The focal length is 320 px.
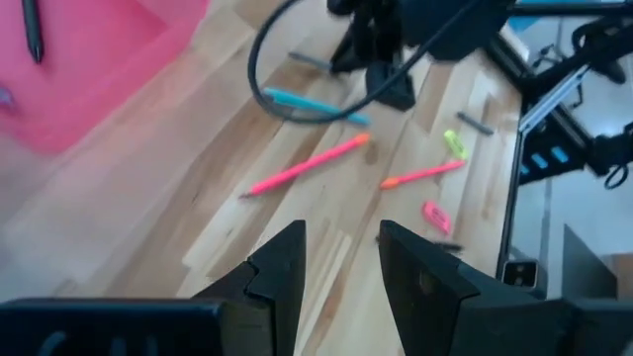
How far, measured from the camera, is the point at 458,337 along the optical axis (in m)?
0.06

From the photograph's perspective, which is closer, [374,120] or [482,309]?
[482,309]

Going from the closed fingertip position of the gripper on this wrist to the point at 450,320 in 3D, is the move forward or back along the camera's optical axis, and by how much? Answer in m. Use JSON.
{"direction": "back", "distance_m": 0.046}

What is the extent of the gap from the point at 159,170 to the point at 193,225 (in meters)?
0.06

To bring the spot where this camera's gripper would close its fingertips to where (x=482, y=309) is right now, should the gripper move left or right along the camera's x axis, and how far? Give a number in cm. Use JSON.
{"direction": "right", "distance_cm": 1.8}

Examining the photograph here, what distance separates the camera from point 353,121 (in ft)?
1.32

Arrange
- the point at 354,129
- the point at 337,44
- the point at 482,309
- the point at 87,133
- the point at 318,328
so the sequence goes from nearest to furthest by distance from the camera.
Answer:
the point at 482,309 < the point at 87,133 < the point at 318,328 < the point at 354,129 < the point at 337,44

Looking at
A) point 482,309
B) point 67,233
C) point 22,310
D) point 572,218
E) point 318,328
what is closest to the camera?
point 22,310

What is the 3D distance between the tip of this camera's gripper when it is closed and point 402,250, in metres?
0.03

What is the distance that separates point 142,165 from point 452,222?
1.241 feet

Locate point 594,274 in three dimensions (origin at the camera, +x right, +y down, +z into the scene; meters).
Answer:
(2.068, 0.701, 2.372)

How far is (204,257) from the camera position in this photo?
269 mm

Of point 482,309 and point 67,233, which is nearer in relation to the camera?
point 482,309

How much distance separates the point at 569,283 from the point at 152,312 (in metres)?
2.84

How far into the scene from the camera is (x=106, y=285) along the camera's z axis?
23.0 centimetres

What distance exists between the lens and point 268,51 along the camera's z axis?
0.37m

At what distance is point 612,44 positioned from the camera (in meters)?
0.54

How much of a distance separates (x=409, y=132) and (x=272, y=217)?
0.807 feet

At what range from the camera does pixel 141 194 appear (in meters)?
0.26

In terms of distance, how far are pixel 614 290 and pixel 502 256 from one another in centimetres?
290.6

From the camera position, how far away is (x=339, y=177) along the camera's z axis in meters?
0.36

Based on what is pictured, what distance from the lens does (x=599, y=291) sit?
7.663 feet

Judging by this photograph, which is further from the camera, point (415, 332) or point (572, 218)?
point (572, 218)

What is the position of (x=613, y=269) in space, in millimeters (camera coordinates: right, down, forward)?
(2366, 711, 2544)

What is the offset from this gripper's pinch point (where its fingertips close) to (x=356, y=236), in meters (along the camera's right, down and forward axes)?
(0.031, 0.042, 0.242)

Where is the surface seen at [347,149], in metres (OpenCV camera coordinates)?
(0.034, -0.037, 0.383)

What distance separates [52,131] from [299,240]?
10.10 inches
